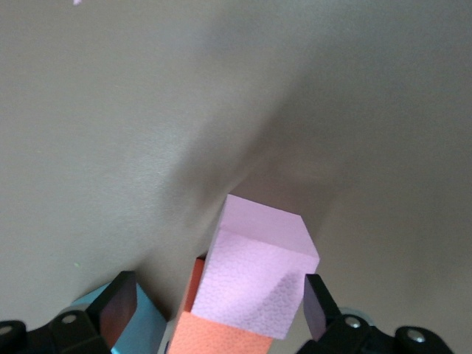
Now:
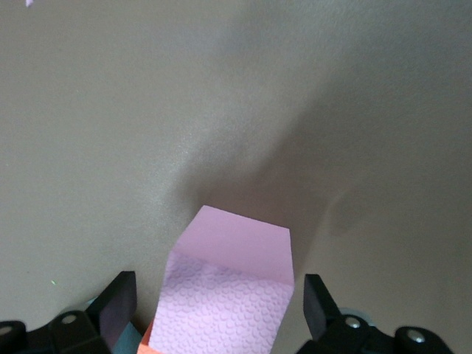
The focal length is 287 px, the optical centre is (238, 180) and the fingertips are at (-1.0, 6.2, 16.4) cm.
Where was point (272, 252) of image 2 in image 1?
[295, 233]
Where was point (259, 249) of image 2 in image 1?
[284, 230]
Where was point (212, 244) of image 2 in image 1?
[248, 225]
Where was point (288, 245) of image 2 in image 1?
[304, 228]
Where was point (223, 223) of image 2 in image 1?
[250, 210]
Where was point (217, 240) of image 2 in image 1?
[251, 223]
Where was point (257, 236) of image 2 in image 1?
[278, 220]
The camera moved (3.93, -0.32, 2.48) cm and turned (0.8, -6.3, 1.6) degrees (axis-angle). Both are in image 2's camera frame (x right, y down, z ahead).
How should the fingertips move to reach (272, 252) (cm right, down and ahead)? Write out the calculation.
Match in image 1: (295, 233)
Lens distortion: small
Corrected for the turn = (295, 233) rotated by (-0.8, 6.3, -1.6) degrees = (330, 237)
Shift in x = 330 - 272 = 58 px
Pixels from centre = 330 - 238 = 92 px
Depth = (focal length * move right - pixels from centre * move ahead) / shift = (287 * 3.93 - 92 * 2.48) / 58 = (1127.91 - 228.16) / 58 = 899.75 / 58 = 15.5 cm
Right of the camera = (x - centre x) * depth / focal length = (272 - 238) * 15.5 / 287 = 1.8 cm
Down from the camera = (y - centre y) * depth / focal length = (252 - 180) * 15.5 / 287 = 3.9 cm
From the fingertips = (right, down, depth) - fingertips = (1.8, 3.9, 15.5) - (-1.0, 6.2, 16.4) = (2.8, -2.3, -0.9) cm
Between the fingers? no
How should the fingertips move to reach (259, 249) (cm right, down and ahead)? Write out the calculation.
Match in image 1: (284, 230)
Lens distortion: small
Corrected for the turn = (284, 230) rotated by (-0.8, 6.3, -1.6) degrees = (319, 234)
Shift in x = 319 - 259 = 60 px
Pixels from centre = 319 - 238 = 81 px
Depth = (focal length * move right - pixels from centre * move ahead) / shift = (287 * 3.93 - 81 * 2.48) / 60 = (1127.91 - 200.88) / 60 = 927.03 / 60 = 15.5 cm
Right of the camera = (x - centre x) * depth / focal length = (259 - 238) * 15.5 / 287 = 1.1 cm
Down from the camera = (y - centre y) * depth / focal length = (249 - 180) * 15.5 / 287 = 3.7 cm
From the fingertips = (right, down, depth) - fingertips = (1.1, 3.7, 15.5) - (-1.0, 6.2, 16.4) = (2.1, -2.5, -0.9) cm
Between the fingers? no
